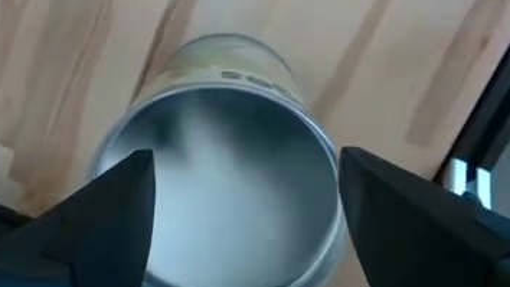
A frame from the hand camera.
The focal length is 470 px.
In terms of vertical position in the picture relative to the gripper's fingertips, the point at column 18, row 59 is further up.
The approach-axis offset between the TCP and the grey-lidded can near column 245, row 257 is 11 mm.
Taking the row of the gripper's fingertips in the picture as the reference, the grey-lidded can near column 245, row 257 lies below it.
